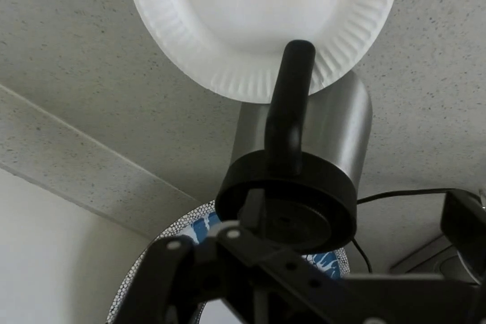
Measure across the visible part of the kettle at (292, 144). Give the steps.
True size ≈ 13.2 cm
Endpoints: (236, 129), (363, 163)
Size in pixels = √((363 - 236)² + (163 - 129)²) = 131 px
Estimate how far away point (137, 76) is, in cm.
43.5
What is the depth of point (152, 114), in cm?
48.3
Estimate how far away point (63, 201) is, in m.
0.495
